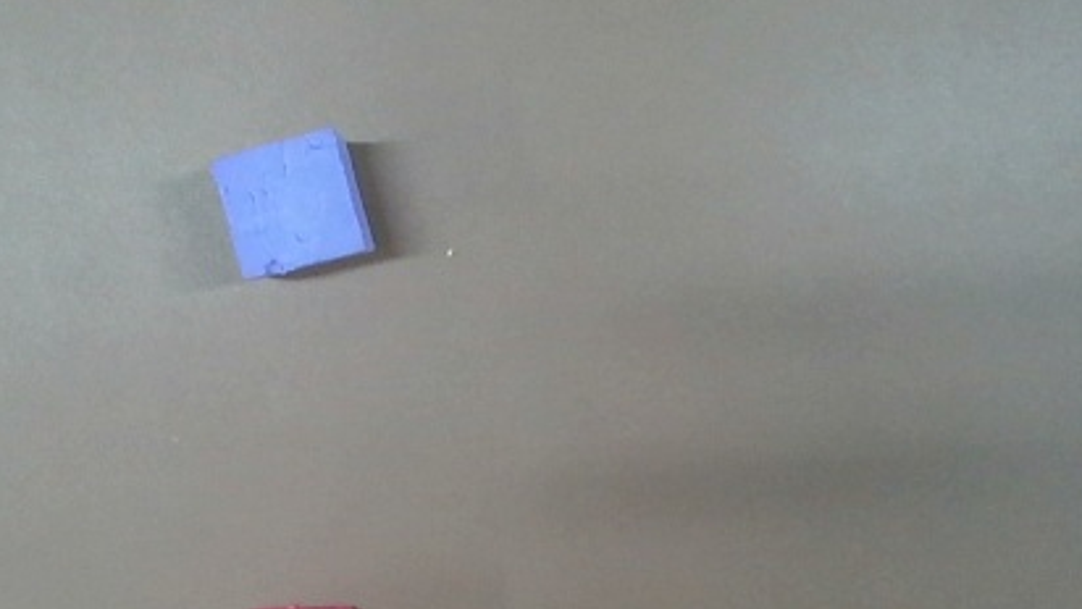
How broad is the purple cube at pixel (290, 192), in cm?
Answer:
Around 6.3 cm, I'd say.
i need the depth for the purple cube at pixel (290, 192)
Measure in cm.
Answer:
It's roughly 48.5 cm from the lens.
